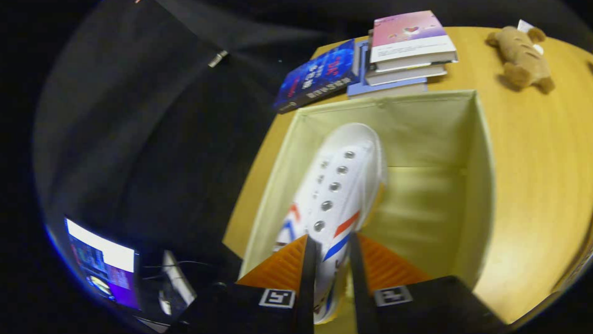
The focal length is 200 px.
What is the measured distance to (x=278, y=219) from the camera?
19.6 cm

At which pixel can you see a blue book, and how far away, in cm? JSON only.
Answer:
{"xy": [316, 78], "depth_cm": 44.0}

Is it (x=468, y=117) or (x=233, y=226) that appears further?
(x=233, y=226)

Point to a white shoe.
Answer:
(337,191)

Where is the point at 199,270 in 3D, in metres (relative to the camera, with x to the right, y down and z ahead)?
(-0.509, 0.585, 0.814)

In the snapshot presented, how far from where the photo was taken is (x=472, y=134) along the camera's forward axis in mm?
144

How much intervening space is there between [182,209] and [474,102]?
0.98 meters

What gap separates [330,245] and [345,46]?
1.664ft

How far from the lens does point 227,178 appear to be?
3.007 ft

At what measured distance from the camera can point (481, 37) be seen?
0.24 metres

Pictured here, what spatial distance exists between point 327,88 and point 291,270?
0.42 meters

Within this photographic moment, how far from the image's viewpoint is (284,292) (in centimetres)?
7.4

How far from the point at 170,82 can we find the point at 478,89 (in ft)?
3.32

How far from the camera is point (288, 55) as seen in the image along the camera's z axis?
2.652ft

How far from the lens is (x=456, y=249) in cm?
18.7

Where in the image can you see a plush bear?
(521, 57)

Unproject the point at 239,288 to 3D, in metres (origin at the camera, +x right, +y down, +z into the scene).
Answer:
(-0.029, 0.062, 0.075)

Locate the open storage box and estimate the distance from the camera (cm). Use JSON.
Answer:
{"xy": [480, 173], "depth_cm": 11.8}

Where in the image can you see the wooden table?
(543, 134)

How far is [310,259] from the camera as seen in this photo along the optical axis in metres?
0.11

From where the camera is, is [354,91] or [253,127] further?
[253,127]

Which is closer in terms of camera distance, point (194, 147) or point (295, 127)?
point (295, 127)
